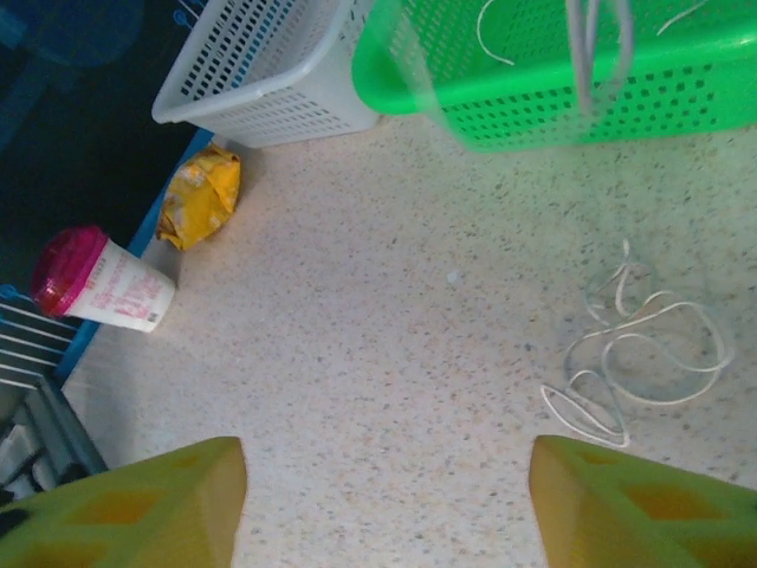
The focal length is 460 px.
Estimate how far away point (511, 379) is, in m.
0.257
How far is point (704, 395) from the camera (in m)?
0.204
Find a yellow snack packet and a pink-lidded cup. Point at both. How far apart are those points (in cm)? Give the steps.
Yellow snack packet: pixel (202, 195), depth ≈ 47.9 cm
Pink-lidded cup: pixel (101, 285), depth ≈ 43.4 cm
Difference across the image ≈ 12.3 cm
Depth difference = 47.9 − 43.4 = 4.5 cm
Distance = √(difference across the image² + depth difference²) = √(12.3² + 4.5²) = 13.1 cm
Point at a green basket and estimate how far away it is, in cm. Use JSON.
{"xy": [491, 40], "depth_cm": 36.7}
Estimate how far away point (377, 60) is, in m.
0.299
